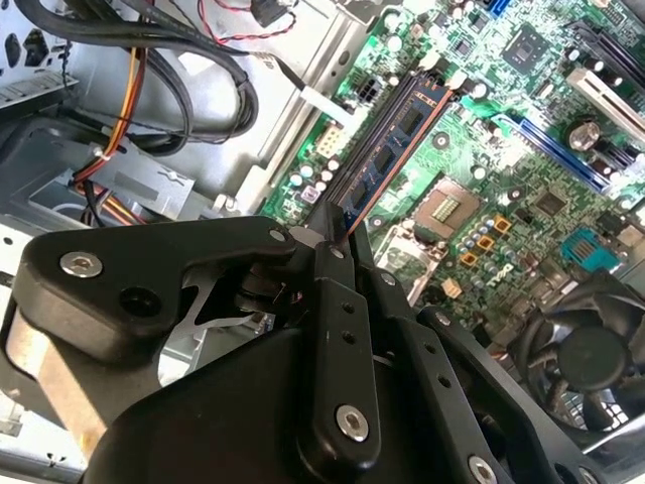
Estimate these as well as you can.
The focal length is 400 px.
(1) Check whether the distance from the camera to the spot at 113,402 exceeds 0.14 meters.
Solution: nope
